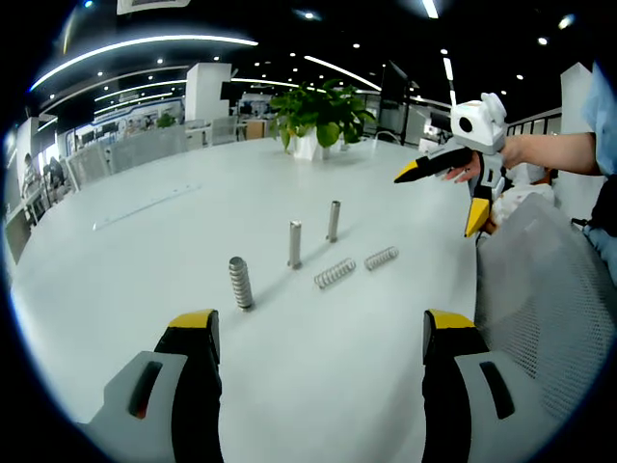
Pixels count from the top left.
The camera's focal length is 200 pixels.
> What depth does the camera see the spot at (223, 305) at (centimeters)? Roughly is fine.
18
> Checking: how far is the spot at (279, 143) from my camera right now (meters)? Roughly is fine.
1.05
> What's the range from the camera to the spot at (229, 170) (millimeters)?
565
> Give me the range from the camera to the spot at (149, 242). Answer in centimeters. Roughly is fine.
24
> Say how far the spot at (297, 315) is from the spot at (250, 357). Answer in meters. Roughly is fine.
0.06
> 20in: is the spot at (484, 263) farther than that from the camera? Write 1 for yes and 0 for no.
0
